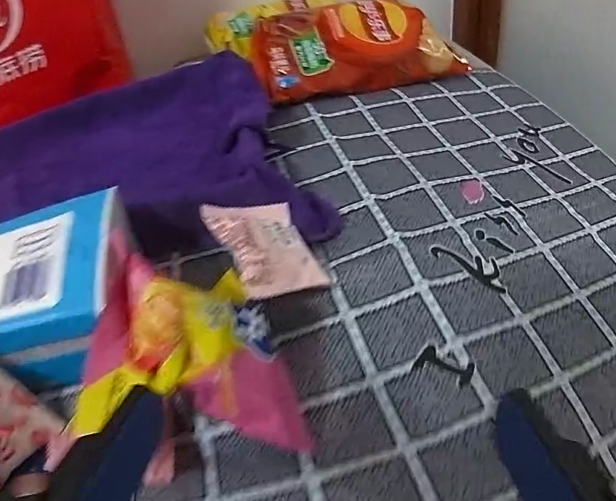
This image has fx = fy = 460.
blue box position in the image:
(x=15, y=275)
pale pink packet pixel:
(x=264, y=249)
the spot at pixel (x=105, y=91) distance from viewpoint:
0.397 metres
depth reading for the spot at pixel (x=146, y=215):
0.263 metres
